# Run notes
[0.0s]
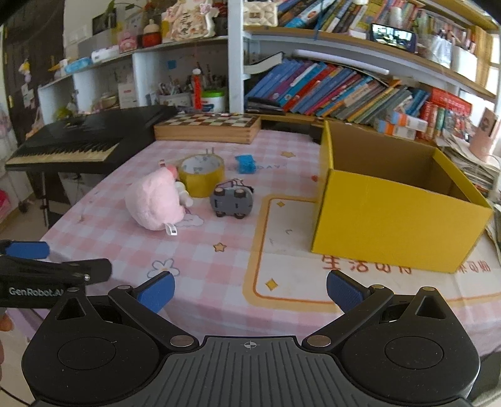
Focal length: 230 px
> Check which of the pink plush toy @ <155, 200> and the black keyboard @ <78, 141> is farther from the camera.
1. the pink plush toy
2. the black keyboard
2
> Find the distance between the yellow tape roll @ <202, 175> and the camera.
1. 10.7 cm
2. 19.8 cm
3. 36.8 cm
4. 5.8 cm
3
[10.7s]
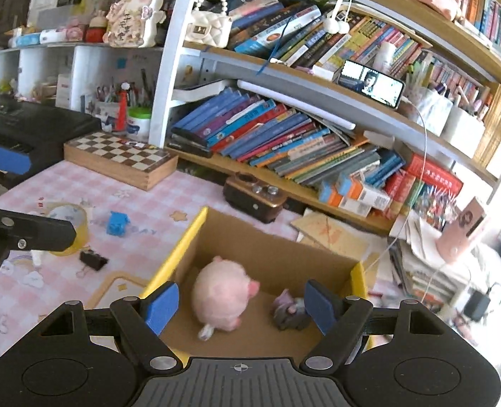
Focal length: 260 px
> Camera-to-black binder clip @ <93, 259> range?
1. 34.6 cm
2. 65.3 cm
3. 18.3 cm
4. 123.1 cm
1
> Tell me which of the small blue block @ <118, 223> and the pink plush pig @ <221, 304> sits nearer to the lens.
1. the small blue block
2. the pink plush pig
2
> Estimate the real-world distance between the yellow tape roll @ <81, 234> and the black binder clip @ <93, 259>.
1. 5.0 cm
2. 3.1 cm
1
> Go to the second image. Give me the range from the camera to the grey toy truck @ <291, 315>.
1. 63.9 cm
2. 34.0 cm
2
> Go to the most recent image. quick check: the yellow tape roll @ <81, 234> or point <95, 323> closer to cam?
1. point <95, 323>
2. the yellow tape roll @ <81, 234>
1
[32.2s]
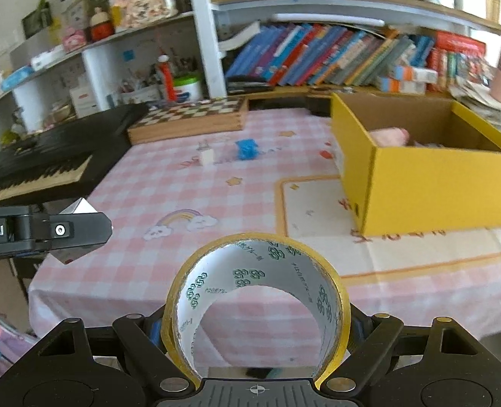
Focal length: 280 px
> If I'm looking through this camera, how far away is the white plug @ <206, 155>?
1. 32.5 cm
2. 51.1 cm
2
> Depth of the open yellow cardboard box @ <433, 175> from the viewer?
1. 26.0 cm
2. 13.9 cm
1
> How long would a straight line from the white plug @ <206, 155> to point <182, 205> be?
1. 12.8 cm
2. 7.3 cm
1
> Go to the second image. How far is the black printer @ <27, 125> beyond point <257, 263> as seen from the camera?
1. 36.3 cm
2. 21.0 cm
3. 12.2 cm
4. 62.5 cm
2
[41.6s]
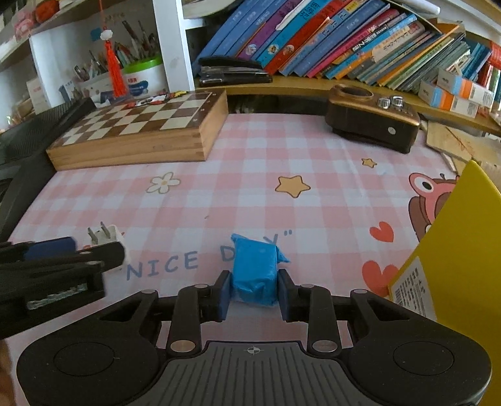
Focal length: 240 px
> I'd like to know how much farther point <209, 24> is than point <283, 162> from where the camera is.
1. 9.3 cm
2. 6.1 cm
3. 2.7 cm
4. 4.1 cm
1
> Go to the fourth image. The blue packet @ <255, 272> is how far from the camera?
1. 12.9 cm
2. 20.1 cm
1
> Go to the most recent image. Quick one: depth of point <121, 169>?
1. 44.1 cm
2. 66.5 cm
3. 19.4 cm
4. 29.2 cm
4
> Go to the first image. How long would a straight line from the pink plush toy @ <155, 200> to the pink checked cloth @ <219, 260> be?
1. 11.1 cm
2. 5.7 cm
1
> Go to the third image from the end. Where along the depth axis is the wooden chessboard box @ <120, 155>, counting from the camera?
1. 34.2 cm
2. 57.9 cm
2
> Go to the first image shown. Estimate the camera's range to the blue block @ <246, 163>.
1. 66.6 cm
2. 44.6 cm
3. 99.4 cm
2
